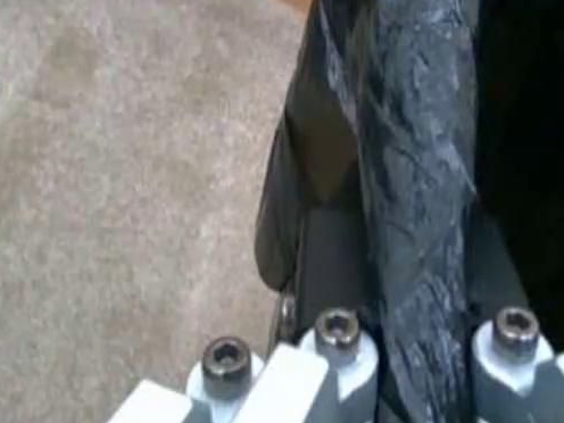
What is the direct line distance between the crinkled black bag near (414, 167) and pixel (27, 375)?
0.386 m

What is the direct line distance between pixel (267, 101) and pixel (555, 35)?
0.484 m

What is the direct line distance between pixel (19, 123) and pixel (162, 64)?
0.152 m

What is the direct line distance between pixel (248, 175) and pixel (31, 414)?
0.256 m

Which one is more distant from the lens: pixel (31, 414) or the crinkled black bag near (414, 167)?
Pixel (31, 414)

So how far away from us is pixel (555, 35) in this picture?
0.165 m

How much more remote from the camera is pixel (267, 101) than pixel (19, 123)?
0.120 m

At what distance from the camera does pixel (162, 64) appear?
0.612 m

